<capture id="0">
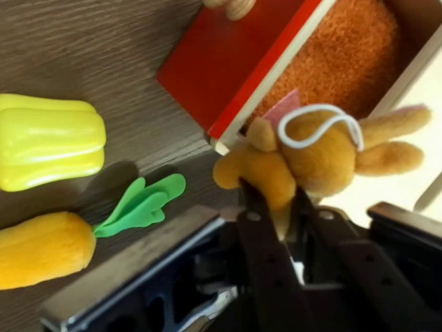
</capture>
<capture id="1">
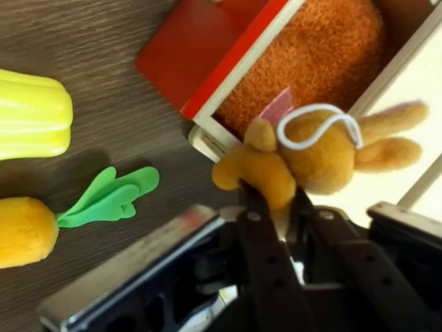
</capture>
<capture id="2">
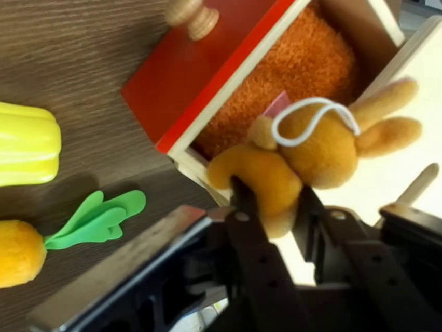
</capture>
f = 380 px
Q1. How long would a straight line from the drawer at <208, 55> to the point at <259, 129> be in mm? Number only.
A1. 50

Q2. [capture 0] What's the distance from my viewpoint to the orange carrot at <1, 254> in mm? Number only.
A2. 227

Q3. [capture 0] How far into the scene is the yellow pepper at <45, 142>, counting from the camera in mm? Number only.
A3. 189

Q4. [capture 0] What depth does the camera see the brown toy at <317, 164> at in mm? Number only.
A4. 149

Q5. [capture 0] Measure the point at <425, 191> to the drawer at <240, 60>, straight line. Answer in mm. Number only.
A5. 143

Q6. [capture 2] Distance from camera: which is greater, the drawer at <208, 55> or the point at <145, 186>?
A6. point at <145, 186>

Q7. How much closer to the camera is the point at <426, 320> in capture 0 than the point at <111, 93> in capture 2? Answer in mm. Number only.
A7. 168

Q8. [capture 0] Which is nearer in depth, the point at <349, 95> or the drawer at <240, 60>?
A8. drawer at <240, 60>

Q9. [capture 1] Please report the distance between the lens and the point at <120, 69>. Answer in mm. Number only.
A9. 235

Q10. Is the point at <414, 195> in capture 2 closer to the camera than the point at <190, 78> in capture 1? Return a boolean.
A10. false

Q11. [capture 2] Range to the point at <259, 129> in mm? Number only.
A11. 158

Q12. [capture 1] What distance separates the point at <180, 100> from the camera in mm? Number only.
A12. 166

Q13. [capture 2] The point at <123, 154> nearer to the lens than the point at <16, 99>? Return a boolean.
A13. false

